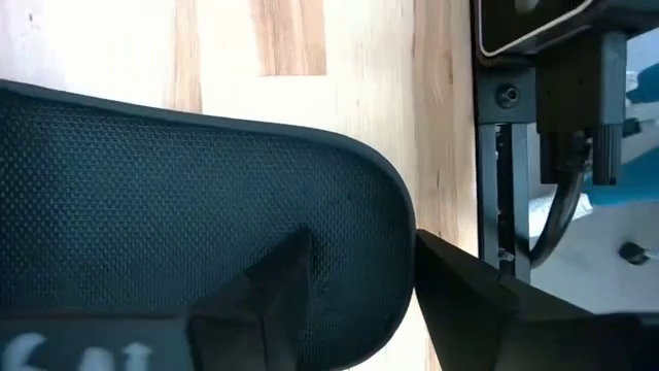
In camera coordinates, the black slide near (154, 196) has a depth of 4 in.
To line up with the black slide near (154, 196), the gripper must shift left.
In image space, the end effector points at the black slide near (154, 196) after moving up.
